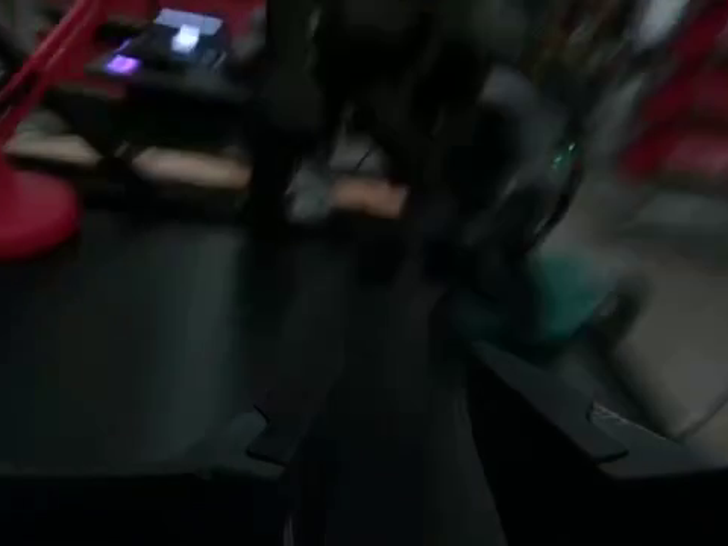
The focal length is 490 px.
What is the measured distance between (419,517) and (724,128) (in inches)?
113.70

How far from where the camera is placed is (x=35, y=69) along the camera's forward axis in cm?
46.6

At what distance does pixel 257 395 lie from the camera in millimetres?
369

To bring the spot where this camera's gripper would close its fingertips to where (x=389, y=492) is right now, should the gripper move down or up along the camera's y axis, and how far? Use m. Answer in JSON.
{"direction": "down", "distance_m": 0.124}

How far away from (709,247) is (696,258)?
0.679 feet

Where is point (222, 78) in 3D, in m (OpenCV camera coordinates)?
(-0.247, -0.338, 0.851)

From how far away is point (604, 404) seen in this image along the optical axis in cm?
42.8

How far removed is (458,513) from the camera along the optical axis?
1.041 ft

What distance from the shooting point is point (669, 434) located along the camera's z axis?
41.0 cm

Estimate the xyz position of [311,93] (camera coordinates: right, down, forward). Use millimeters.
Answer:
(-55, -188, 517)

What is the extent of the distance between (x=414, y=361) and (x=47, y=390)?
0.922ft

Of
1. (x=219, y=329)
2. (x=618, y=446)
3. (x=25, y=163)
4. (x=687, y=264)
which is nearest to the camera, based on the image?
(x=618, y=446)

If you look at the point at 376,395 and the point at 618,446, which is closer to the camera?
the point at 618,446

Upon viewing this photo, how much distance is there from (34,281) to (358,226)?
344mm

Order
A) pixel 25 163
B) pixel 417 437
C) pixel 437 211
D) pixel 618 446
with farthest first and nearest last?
pixel 25 163 → pixel 417 437 → pixel 437 211 → pixel 618 446

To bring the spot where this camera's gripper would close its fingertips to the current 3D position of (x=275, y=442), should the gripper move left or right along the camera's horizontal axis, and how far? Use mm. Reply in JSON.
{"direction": "left", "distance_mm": 20}

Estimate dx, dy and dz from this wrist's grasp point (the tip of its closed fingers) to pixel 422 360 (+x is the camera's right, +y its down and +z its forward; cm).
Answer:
(4.2, 5.7, 32.5)

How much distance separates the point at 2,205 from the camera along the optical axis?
0.469m

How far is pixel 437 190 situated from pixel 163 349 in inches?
9.81

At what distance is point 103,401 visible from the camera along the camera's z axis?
33.9 cm

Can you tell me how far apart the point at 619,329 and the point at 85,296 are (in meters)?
0.508

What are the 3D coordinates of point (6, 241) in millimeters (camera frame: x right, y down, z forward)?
(-323, -28, 436)

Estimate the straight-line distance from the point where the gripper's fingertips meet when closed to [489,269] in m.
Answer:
0.219

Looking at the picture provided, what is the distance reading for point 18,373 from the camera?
1.127 ft

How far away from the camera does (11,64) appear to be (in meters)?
0.473

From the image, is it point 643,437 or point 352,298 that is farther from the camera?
point 352,298

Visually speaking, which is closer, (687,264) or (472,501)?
(472,501)
